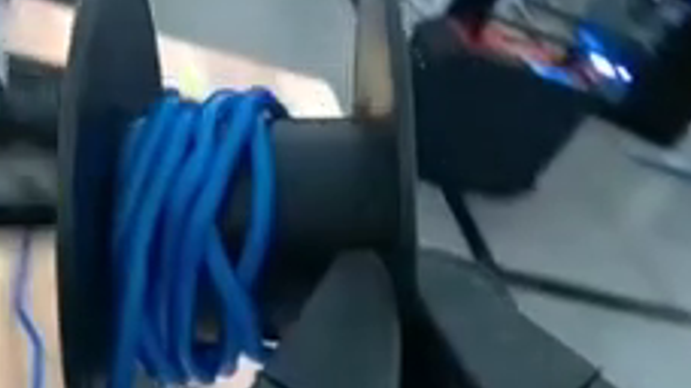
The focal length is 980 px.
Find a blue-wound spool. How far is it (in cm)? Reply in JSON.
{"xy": [195, 137], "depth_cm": 11.6}
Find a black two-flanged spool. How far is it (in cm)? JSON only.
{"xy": [343, 156], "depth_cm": 11.7}
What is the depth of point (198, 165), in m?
0.11
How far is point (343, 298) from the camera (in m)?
0.09
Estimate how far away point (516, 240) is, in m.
2.51
